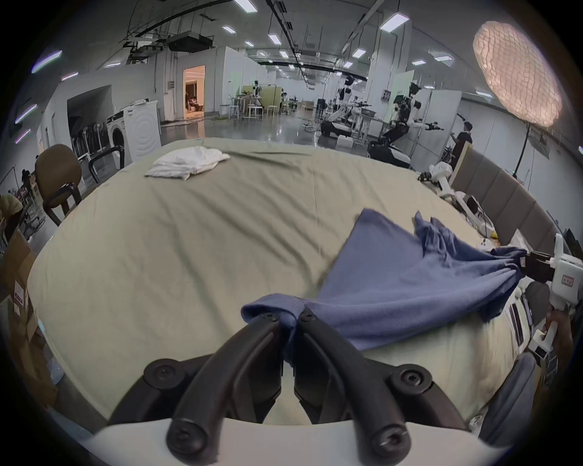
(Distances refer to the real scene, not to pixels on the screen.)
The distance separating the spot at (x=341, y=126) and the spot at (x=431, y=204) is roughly 11 feet.
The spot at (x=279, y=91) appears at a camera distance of 16 feet.
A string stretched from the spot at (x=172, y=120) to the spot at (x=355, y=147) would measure 22 feet.
